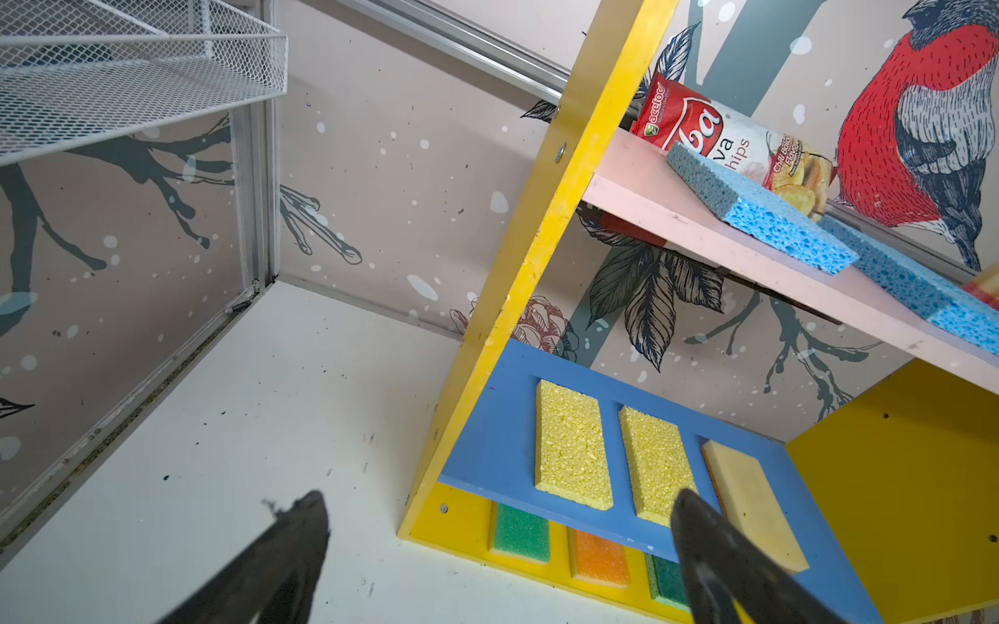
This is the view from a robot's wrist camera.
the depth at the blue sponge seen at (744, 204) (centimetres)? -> 17.6 centimetres
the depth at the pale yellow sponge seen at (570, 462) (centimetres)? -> 34.9 centimetres
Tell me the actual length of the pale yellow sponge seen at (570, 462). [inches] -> 4.6 inches
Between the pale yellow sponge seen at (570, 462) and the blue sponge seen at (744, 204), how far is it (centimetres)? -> 26.4 centimetres
